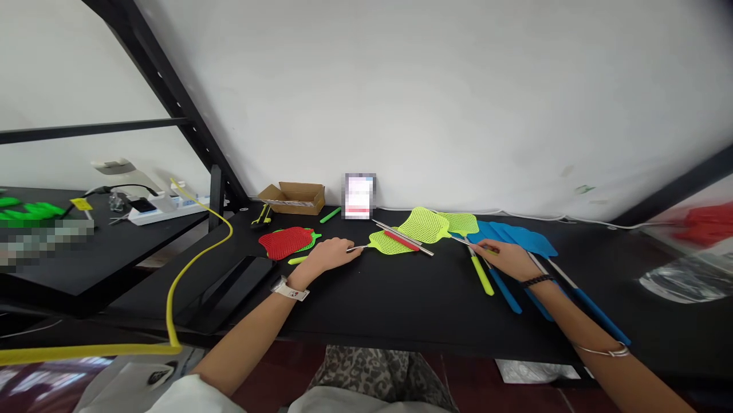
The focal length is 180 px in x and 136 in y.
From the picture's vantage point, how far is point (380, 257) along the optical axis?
1.299 ft

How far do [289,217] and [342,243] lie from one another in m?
0.250

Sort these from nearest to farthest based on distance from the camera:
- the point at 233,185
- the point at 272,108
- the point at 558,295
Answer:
1. the point at 558,295
2. the point at 272,108
3. the point at 233,185

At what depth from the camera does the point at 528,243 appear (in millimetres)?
433

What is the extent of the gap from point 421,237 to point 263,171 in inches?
19.19

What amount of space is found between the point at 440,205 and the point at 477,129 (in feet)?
0.891

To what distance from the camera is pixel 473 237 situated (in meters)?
0.448

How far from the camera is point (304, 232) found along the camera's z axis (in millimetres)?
449

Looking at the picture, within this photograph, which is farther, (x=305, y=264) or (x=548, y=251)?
(x=548, y=251)

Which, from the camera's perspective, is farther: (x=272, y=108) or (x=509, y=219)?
(x=509, y=219)

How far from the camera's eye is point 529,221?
0.576 meters

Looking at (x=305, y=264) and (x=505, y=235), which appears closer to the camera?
(x=305, y=264)

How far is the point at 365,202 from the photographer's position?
522mm

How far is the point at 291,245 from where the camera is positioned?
16.04 inches

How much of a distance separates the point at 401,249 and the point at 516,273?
202mm

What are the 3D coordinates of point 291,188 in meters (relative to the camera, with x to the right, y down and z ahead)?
(-0.237, -0.073, 0.549)

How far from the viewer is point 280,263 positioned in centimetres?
36.6

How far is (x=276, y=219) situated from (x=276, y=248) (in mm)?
150

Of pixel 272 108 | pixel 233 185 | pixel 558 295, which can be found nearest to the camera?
pixel 558 295

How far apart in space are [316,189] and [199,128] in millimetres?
307

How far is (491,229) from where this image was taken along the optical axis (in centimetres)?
47.4

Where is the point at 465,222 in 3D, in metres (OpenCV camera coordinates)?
(0.256, 0.056, 0.493)

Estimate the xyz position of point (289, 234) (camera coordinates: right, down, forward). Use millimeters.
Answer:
(-195, 87, 441)
